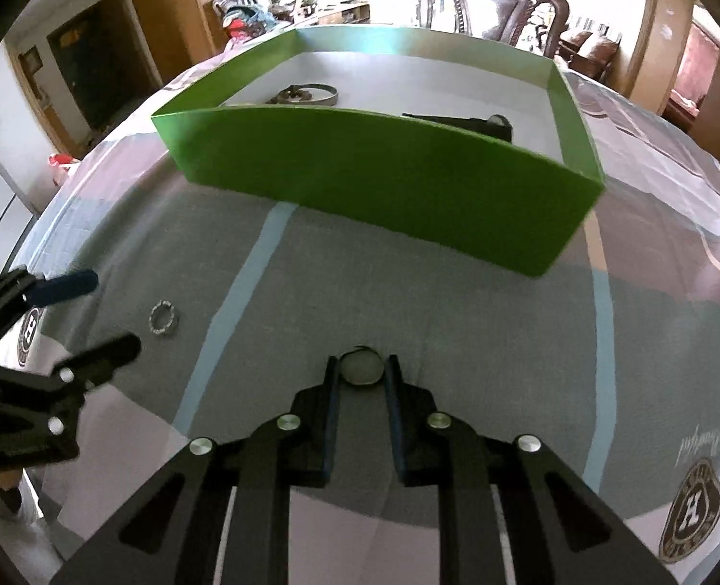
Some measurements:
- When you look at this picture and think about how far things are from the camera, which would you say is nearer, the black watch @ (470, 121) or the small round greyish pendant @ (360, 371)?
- the small round greyish pendant
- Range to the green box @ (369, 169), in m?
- approximately 0.13 meters
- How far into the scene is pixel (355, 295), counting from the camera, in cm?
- approximately 15 centimeters
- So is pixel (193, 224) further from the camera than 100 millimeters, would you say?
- yes
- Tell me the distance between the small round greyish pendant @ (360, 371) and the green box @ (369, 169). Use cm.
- approximately 9 centimeters
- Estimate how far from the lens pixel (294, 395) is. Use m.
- approximately 0.13 meters
